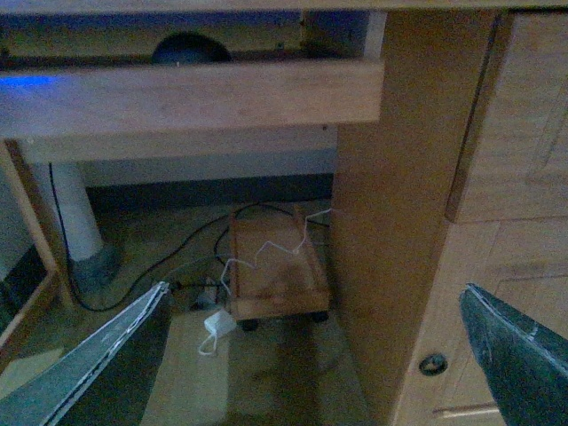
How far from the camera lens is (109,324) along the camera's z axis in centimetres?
8.0

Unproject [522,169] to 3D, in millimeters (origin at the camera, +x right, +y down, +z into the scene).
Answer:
(235, -48, 345)

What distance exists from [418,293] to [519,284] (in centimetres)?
12.0

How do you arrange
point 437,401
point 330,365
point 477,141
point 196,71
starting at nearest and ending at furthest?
point 196,71, point 477,141, point 437,401, point 330,365

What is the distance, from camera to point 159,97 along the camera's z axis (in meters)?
0.26

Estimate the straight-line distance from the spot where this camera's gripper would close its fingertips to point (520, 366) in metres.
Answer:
0.05

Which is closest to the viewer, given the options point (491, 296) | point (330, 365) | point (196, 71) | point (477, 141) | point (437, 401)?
point (491, 296)

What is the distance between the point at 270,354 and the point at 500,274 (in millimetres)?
552

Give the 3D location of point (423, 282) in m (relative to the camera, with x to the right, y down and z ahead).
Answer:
(0.174, 0.082, 0.439)

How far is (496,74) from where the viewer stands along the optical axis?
0.963ft

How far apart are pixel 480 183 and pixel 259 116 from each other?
0.23 meters

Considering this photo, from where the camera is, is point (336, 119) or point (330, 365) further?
point (330, 365)

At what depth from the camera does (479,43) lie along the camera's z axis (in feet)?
0.98

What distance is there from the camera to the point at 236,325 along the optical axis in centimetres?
86.7

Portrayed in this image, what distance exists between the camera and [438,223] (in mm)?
394

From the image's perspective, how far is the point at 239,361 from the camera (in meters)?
0.81

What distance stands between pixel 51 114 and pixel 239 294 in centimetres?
68.7

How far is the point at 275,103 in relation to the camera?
27.3 centimetres

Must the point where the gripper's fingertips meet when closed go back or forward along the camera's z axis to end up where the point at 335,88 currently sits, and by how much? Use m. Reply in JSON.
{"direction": "forward", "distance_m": 0.175}

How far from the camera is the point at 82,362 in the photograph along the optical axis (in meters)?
0.07

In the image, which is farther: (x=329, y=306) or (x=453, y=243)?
(x=329, y=306)

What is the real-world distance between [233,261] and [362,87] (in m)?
0.74

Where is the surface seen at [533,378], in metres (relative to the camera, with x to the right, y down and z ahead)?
(0.053, 0.035, 0.075)

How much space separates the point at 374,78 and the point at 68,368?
28.6 cm

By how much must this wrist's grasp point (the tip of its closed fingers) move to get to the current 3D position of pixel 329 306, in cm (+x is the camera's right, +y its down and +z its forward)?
(10.9, 20.7, 80.7)

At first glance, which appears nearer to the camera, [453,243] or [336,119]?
[336,119]

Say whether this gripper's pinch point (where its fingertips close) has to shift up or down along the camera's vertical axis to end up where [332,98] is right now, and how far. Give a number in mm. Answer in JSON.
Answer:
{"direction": "up", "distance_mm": 117}
